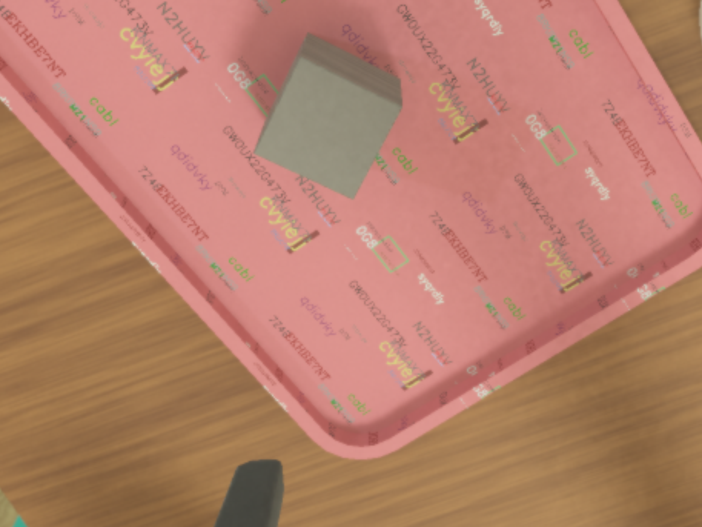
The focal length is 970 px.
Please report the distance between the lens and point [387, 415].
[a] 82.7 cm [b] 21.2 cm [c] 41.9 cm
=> c
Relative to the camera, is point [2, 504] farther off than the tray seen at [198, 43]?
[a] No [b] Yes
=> b
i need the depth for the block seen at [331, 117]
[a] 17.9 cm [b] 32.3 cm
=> b
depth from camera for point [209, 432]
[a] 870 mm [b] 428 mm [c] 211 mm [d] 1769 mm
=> b
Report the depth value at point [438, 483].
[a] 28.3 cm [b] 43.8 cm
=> b
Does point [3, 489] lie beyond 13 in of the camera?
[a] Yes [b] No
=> a
